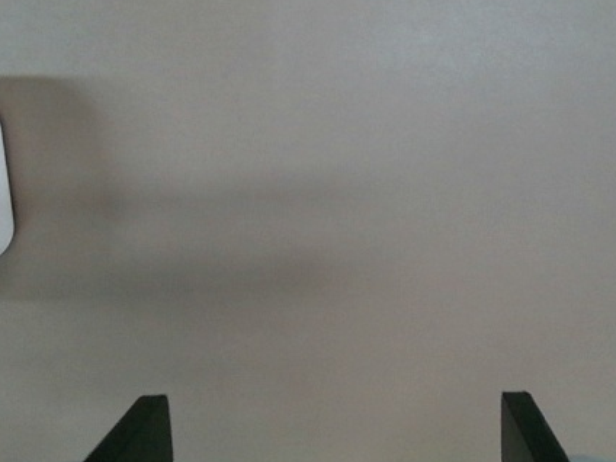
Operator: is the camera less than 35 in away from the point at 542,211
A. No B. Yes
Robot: B
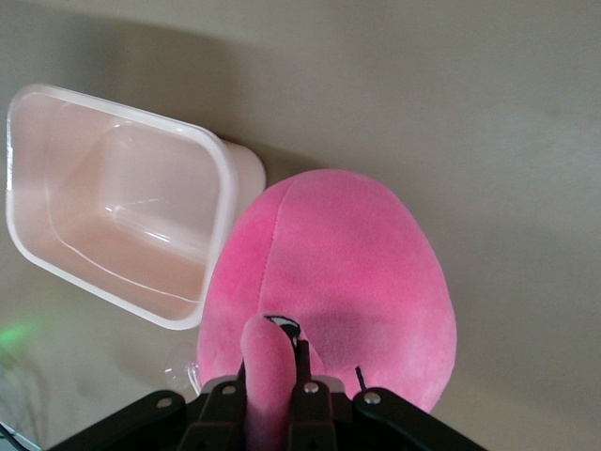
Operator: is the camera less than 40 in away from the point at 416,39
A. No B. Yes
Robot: B
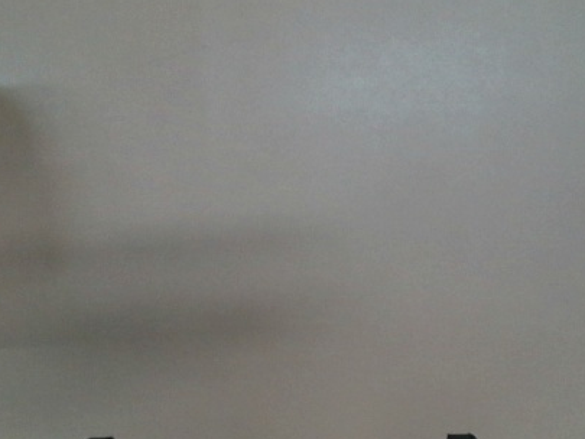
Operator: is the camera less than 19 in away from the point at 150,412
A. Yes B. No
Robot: B
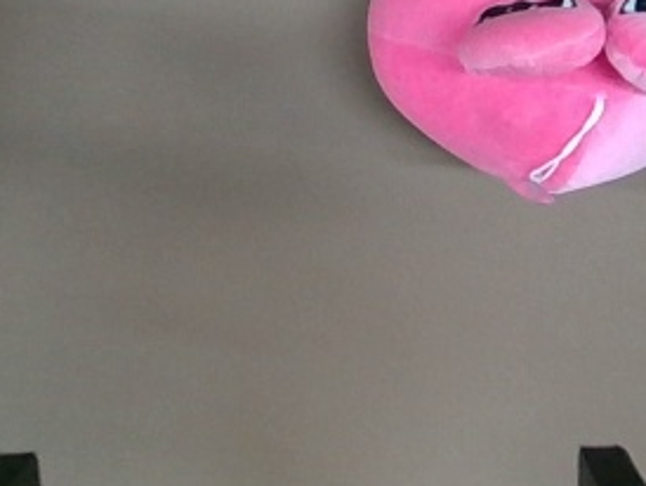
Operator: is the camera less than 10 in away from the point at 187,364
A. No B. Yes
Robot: A
